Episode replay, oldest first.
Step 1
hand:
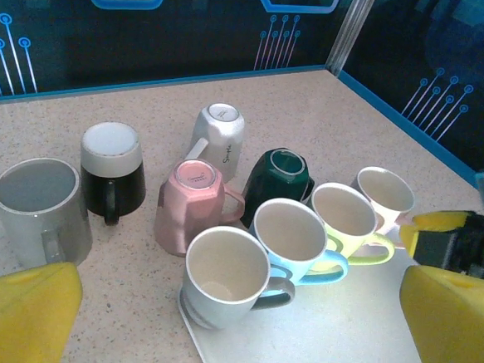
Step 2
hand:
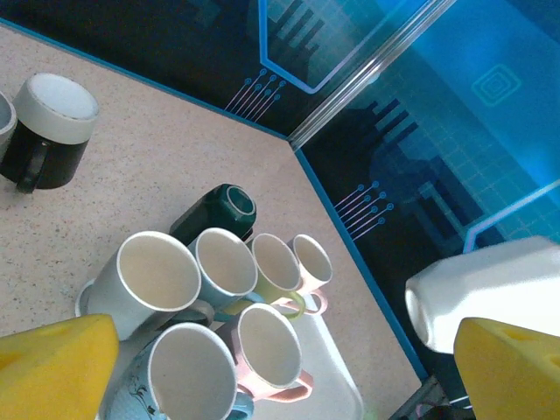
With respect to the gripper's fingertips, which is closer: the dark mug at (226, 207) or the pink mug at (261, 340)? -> the pink mug
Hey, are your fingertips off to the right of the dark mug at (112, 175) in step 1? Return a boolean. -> true
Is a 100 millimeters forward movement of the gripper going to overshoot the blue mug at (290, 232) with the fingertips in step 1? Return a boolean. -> false
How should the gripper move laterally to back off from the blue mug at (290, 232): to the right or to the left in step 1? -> left
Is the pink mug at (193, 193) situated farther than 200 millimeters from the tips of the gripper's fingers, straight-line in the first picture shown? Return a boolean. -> true
